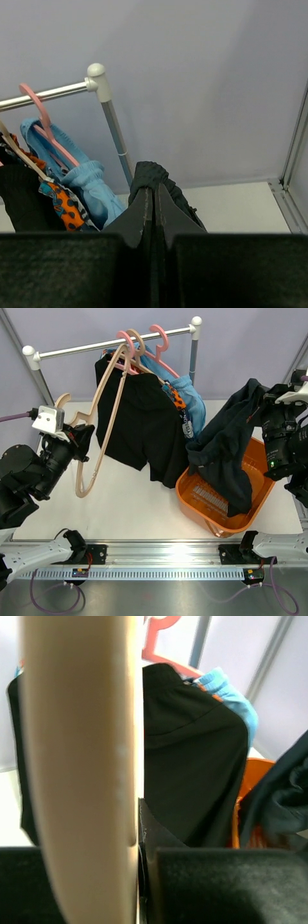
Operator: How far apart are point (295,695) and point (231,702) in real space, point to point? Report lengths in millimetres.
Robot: 609mm
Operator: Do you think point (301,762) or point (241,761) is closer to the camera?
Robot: point (241,761)
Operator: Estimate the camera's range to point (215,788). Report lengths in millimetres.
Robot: 403mm
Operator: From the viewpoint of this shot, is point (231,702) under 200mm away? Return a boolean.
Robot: false
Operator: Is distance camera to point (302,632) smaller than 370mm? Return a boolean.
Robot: false
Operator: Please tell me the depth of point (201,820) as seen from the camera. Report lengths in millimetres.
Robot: 453mm
